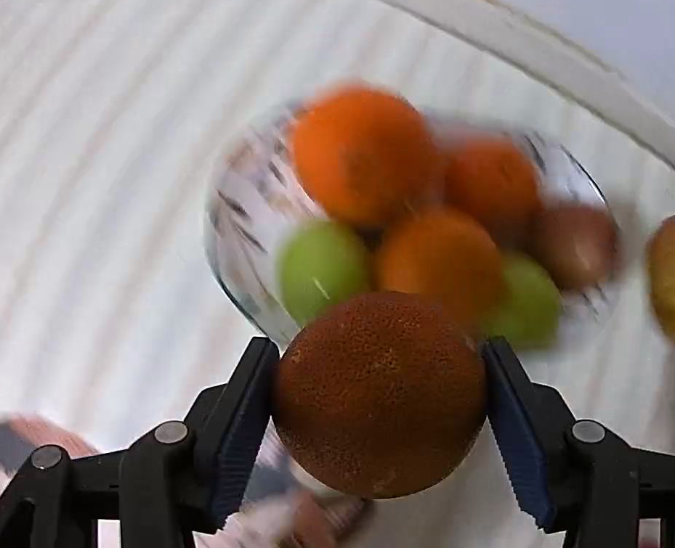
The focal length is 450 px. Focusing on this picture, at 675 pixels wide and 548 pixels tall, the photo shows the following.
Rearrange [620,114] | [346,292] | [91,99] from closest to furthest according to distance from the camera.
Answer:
[346,292]
[91,99]
[620,114]

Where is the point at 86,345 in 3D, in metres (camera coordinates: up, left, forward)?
(-0.053, 0.174, 0.272)

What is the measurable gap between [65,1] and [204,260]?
0.999ft

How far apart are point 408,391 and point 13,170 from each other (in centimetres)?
35.1

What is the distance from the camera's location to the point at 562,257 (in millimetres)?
263

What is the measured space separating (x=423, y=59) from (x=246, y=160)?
17.8 centimetres

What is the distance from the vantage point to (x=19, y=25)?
302mm

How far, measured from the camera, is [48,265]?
27.7 centimetres

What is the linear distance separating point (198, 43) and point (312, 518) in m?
0.37

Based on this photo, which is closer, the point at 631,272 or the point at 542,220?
the point at 542,220

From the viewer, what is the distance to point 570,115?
358 mm

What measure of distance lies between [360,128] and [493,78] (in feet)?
0.63

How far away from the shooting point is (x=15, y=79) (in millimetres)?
294

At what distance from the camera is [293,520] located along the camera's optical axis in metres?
0.27

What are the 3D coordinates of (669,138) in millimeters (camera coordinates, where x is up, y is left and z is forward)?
(123, -316, 324)

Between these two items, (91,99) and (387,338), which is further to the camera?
(91,99)

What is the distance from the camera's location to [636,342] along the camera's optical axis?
32.7cm

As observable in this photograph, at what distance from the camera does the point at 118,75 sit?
0.31 metres

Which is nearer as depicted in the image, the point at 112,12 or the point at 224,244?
the point at 224,244

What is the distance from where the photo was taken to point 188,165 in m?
0.30

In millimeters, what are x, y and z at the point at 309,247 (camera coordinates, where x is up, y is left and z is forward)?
(15, 16, 250)

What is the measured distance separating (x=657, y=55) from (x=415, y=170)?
0.23 meters

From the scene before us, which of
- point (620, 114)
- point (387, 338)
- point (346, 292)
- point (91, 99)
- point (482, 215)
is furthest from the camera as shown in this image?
point (620, 114)
